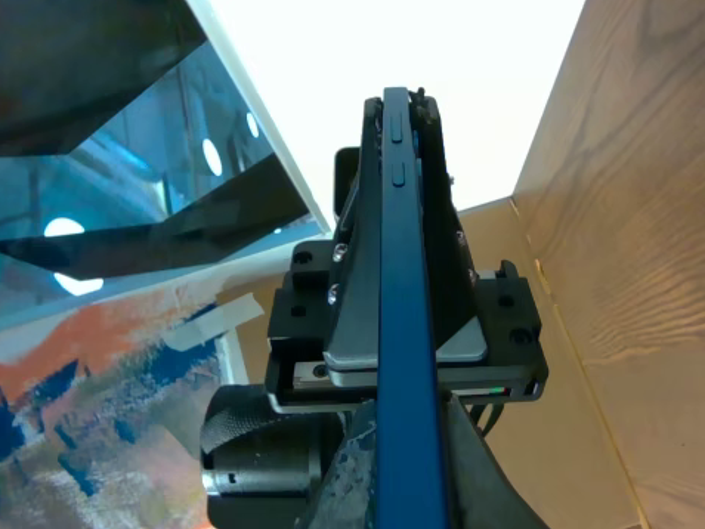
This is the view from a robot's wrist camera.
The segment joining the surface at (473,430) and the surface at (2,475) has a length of 104 centimetres.
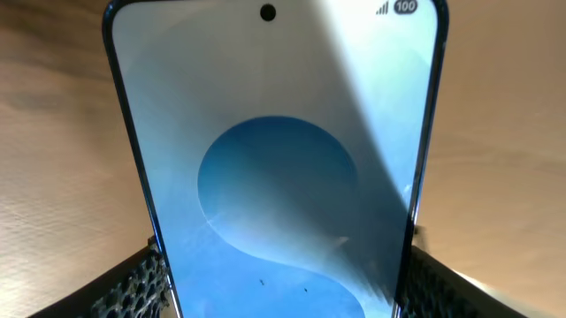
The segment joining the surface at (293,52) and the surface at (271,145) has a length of 2 centimetres.
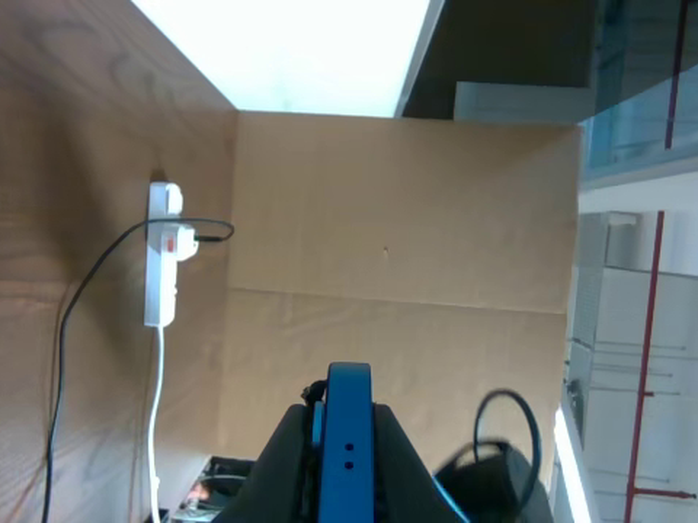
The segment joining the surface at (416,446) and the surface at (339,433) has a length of 108 centimetres.
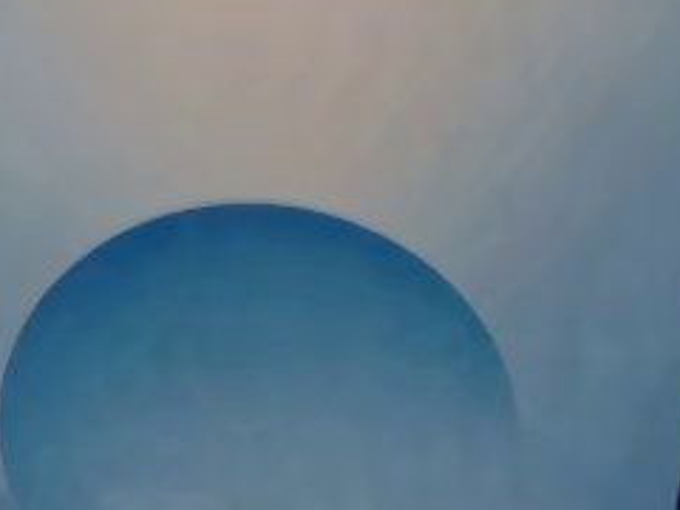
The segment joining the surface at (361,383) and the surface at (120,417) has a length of 2 centimetres.
